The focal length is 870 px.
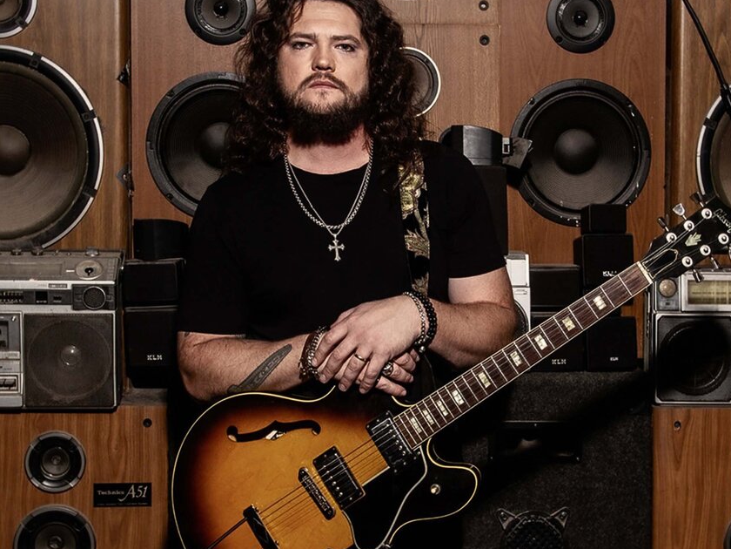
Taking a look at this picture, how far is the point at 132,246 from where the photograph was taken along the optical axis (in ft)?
7.76

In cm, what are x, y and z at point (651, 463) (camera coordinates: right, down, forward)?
(71, 47, 218)

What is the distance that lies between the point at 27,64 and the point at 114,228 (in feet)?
1.52

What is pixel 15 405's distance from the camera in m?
2.12

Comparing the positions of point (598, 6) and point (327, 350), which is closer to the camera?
point (327, 350)

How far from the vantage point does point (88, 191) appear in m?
2.25

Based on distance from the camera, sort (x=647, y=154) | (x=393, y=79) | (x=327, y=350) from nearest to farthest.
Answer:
(x=327, y=350) < (x=393, y=79) < (x=647, y=154)

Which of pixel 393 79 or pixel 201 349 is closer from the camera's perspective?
pixel 201 349

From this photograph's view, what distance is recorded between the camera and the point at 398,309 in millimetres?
1426

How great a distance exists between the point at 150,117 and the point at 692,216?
1428 mm

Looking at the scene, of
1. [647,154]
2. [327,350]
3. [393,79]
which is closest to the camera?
[327,350]

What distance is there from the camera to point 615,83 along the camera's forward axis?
2.46 m

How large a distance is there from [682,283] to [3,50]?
5.90 feet

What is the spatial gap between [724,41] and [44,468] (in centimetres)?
205

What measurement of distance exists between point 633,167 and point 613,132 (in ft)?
0.37

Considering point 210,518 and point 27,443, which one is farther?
point 27,443

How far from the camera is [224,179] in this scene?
5.63 feet

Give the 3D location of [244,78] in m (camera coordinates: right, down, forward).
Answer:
(-0.29, -0.48, 2.13)

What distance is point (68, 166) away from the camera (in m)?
2.26

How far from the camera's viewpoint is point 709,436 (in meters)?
2.19

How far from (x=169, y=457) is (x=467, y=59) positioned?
52.1 inches

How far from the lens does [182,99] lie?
2.30m

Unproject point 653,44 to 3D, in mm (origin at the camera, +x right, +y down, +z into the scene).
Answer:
(814, -652, 2473)
